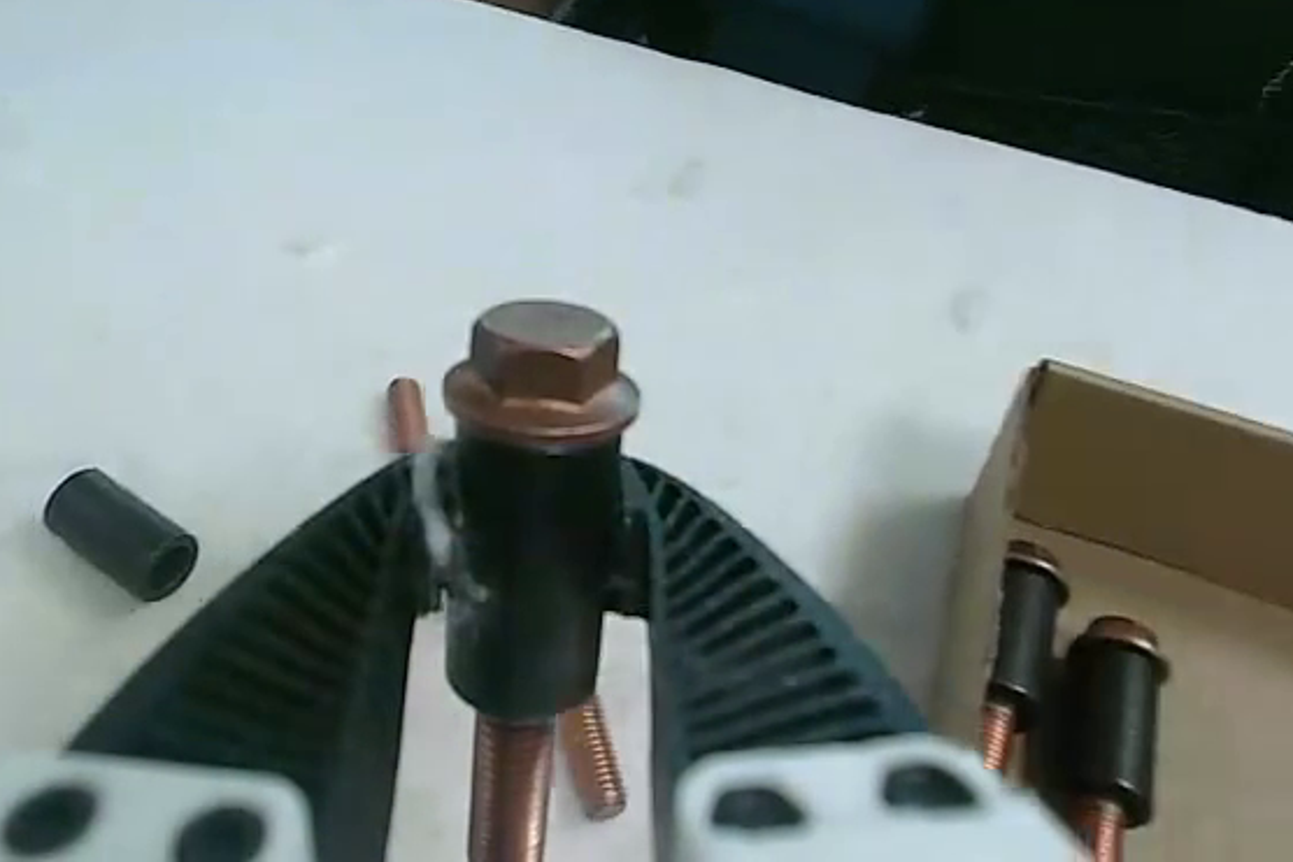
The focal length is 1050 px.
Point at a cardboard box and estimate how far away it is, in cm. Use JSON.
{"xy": [1149, 447], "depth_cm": 24.6}
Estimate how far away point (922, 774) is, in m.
0.08
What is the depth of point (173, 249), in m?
0.33
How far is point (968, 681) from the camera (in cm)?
21.0
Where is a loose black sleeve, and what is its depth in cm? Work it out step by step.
Position in the image: (122, 535)
Edge pixels: (55, 486), (184, 582)
Span in pixels = √((184 - 55)² + (582 - 486)²) = 161 px
True span ≈ 3.8 cm
Distance = focal length · true span / span in pixels = 1050 · 3.8 / 161 = 24.8 cm
